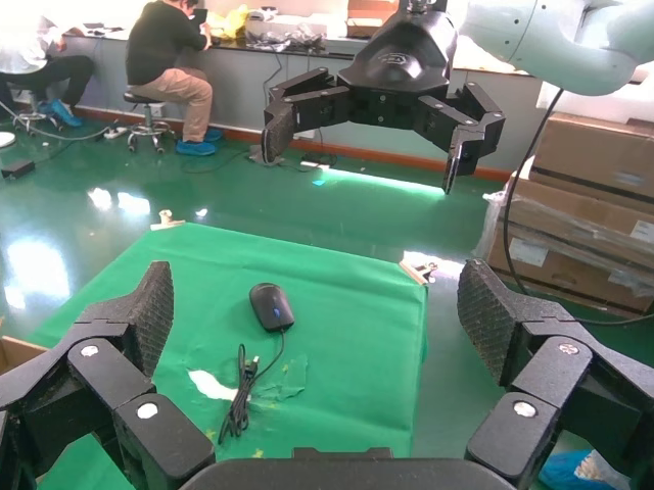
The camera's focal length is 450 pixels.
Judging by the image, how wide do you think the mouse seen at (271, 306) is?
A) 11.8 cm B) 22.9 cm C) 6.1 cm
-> C
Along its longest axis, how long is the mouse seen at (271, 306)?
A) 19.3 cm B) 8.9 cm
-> B
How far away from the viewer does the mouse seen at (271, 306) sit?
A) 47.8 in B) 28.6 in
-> B
